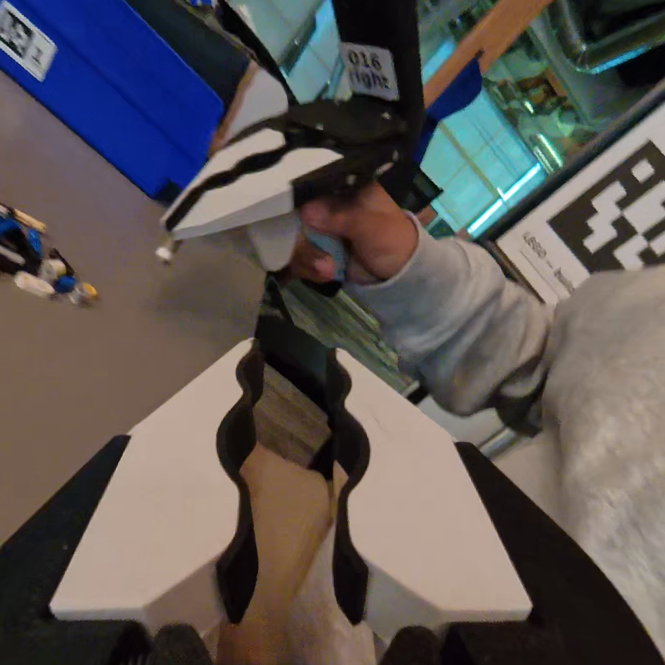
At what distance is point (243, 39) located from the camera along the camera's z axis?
1547 millimetres

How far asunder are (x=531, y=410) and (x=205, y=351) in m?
0.298

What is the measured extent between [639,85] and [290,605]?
4551 mm

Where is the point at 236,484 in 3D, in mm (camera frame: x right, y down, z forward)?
(-18, 28, 80)

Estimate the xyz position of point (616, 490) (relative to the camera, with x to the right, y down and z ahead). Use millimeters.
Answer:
(134, 78, 221)

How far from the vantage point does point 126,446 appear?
8.7cm

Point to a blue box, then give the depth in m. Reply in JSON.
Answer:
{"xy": [22, 23], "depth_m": 0.359}

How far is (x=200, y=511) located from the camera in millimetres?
73

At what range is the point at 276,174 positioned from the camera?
255 millimetres

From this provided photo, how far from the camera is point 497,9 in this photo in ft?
8.607

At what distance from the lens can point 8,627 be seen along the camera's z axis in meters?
0.053

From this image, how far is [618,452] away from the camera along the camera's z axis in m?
0.236

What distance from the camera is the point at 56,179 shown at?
31.3 centimetres

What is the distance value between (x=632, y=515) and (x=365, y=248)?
218 mm
